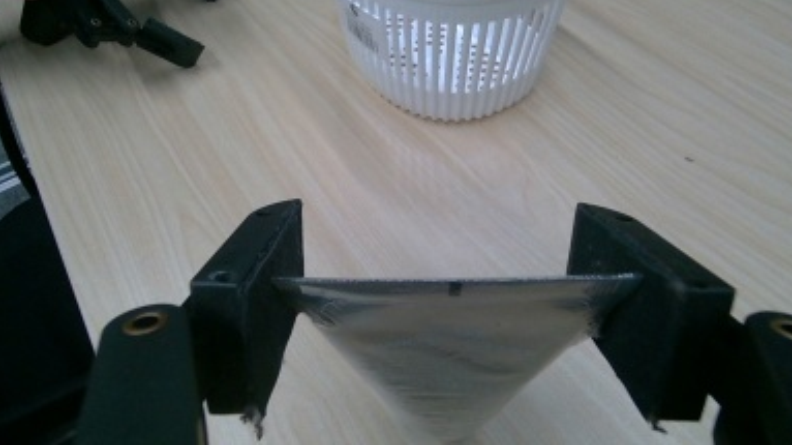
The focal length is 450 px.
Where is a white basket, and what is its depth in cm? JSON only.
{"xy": [451, 9], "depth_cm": 21.9}
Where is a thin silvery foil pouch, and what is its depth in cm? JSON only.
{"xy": [449, 340], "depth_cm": 7.7}
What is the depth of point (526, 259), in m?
0.247
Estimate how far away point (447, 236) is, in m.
0.257
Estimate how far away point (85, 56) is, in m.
0.353
